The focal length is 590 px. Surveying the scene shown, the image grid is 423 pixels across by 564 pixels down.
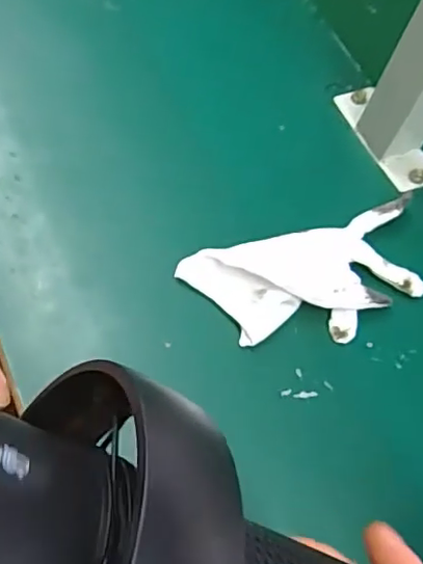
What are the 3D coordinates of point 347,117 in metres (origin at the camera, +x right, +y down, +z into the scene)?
(0.104, -0.126, 0.492)

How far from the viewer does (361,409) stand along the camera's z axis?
0.381 meters

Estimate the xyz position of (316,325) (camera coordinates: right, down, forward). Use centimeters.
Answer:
(6.7, 3.0, 40.0)

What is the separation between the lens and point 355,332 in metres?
0.398

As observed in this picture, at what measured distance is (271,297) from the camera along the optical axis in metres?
0.395

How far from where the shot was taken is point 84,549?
117 mm

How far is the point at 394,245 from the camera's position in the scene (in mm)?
430

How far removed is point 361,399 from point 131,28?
371 millimetres

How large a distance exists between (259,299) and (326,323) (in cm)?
4.7

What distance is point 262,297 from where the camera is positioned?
0.395 metres

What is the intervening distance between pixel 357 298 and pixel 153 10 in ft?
1.051

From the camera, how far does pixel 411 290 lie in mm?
416

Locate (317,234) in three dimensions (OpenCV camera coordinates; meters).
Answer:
(0.068, -0.030, 0.409)

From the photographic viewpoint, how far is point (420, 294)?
418 mm

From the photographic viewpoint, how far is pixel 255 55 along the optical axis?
0.541m
